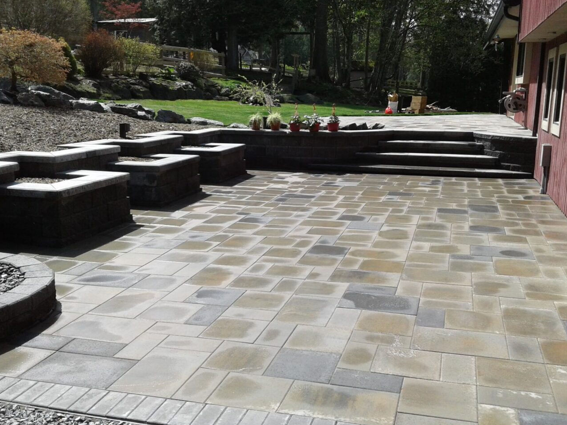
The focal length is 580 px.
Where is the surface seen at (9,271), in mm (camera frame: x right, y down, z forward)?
(-1983, 425, 4239)

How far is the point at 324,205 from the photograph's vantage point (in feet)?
26.0

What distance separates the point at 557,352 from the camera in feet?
11.5

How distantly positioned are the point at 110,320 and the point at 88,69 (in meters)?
17.0

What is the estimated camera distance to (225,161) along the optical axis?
9706 millimetres

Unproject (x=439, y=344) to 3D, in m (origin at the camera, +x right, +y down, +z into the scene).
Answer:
(0.97, 0.82, 3.63)

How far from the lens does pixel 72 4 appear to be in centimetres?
2476

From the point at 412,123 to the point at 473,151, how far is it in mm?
3490

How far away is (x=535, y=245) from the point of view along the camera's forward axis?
5.89 m

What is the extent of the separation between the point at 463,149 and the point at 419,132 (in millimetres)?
1127

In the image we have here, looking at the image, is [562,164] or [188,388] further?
[562,164]

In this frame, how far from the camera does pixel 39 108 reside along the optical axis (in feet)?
35.5

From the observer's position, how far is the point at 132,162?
774 cm

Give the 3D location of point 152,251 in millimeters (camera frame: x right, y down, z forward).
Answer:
(-1250, 370, 5600)

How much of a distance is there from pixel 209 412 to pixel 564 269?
3.62 metres

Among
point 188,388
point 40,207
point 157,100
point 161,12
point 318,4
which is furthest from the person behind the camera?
point 161,12

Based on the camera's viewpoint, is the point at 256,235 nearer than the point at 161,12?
Yes

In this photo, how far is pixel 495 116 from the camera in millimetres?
18659

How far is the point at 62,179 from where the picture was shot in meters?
6.39

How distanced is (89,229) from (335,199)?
3.58 m

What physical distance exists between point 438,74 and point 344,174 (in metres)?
18.6

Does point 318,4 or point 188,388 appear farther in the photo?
point 318,4

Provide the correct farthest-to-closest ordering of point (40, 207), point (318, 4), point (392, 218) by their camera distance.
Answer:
1. point (318, 4)
2. point (392, 218)
3. point (40, 207)
